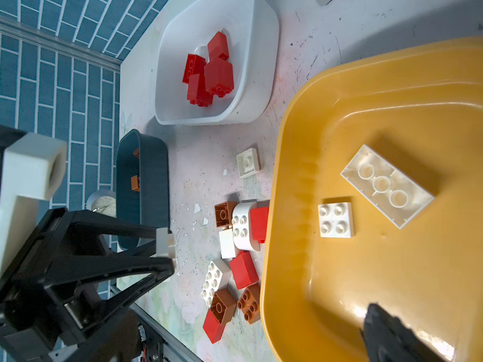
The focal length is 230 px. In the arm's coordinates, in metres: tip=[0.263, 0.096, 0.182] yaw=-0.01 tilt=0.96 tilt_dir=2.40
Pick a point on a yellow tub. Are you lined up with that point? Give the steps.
Yellow tub: pixel (457, 108)
Spot straight below the gripper: (379, 259)
Offset right in the picture ≈ 0.062 m
Offset up in the picture ≈ 0.114 m
Picture right, in the arm's axes = (cos(yaw), sin(yaw)) = (cos(-0.01), sin(-0.01)) = (1.000, -0.010)
Picture up, in the arm's axes = (-sin(yaw), cos(yaw)) = (0.010, 1.000)
Move = offset right × picture right + offset up × picture up = 0.062 × (1.000, -0.010) + 0.114 × (0.010, 1.000) = (0.063, 0.113) m
Goal = tip + move = (0.263, 0.096) + (0.063, 0.113) = (0.326, 0.209) m
Length of the move = √(0.063² + 0.113²) = 0.129 m
Lined up (within 0.02 m)? 0.129 ≥ 0.02, so no
